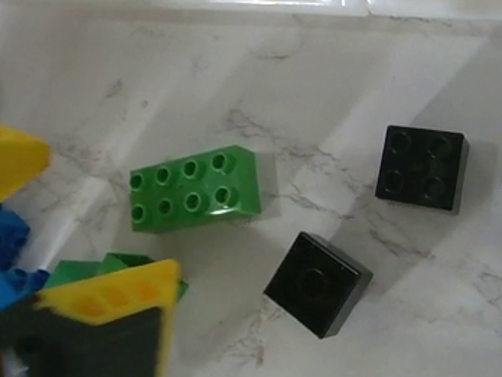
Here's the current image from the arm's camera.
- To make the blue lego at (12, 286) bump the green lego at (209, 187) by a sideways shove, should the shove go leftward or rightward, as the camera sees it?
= rightward
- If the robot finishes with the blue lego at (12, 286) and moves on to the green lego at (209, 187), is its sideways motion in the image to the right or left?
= right
